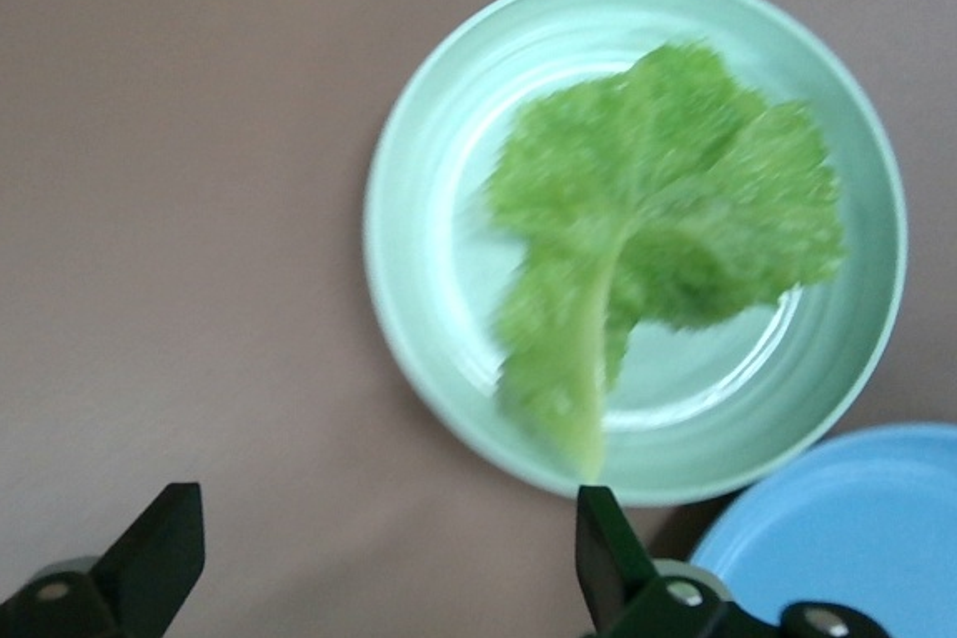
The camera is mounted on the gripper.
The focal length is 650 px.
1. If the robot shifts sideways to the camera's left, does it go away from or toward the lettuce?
away from
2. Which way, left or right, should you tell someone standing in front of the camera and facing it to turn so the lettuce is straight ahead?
left
